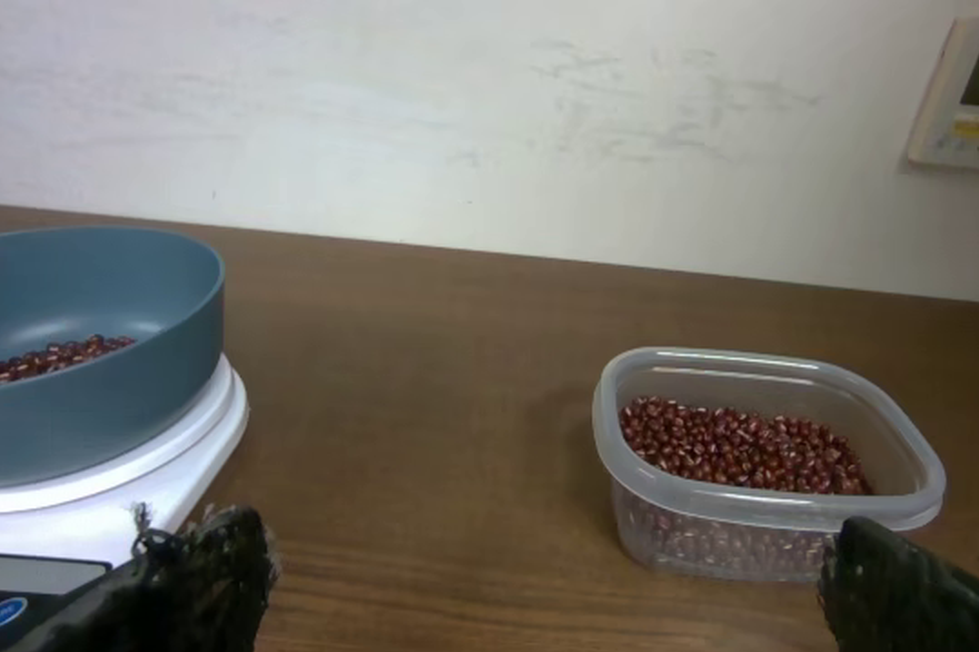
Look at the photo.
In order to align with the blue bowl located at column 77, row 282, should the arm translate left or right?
Left.
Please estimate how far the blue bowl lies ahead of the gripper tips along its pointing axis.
About 9.6 inches.
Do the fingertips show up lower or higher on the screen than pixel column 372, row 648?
Higher.
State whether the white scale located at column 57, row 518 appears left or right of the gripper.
Left.
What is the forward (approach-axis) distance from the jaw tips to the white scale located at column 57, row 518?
About 5.0 inches.
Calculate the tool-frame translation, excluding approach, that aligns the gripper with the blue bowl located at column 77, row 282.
Left 11.0 inches, then down 1.8 inches.
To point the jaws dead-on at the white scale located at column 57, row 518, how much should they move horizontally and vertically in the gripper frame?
Left 8.7 inches, then down 4.5 inches.
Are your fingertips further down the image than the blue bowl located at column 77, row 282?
Yes.
